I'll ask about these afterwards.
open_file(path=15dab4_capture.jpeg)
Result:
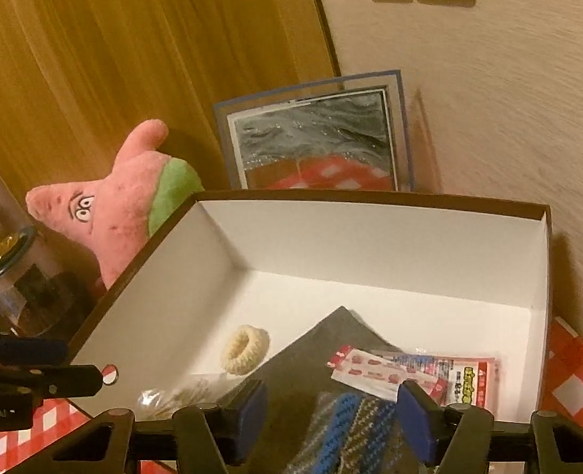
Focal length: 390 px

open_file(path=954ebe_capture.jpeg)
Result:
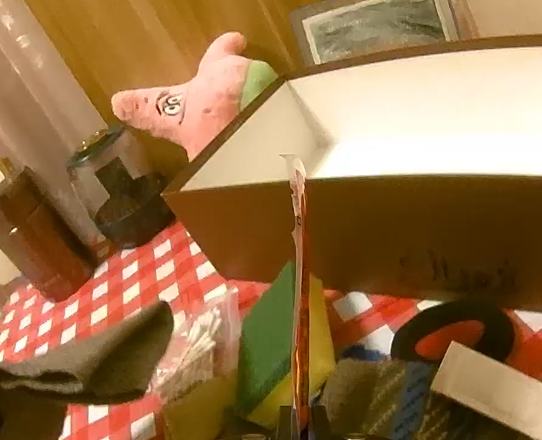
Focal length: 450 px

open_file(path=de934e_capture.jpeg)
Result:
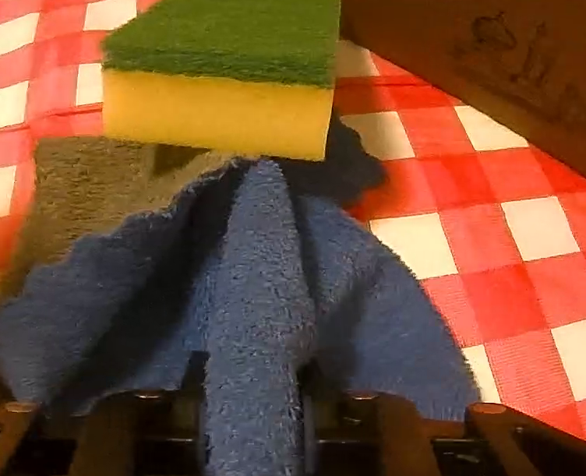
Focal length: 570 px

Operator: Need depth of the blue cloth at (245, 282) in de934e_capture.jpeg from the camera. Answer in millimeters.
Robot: 125
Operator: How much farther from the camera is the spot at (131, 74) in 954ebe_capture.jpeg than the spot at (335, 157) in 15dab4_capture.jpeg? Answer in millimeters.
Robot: 227
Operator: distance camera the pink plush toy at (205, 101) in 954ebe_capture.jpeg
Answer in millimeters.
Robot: 588
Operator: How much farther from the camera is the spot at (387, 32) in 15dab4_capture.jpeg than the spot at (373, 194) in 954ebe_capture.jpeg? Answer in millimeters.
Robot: 106
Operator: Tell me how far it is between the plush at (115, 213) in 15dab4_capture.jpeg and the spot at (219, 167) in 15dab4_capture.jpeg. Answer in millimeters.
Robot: 186
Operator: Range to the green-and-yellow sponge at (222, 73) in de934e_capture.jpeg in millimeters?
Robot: 159
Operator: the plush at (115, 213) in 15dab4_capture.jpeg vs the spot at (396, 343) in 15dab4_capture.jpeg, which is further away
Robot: plush at (115, 213) in 15dab4_capture.jpeg
